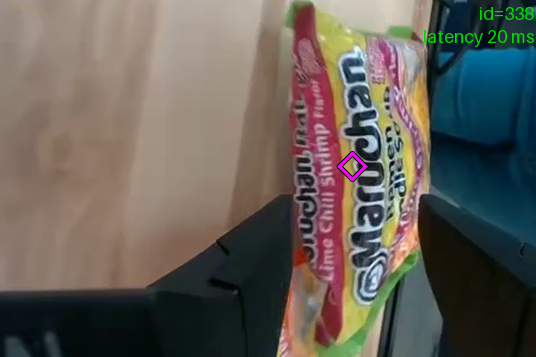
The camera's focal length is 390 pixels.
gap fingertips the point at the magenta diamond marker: 3.3 cm
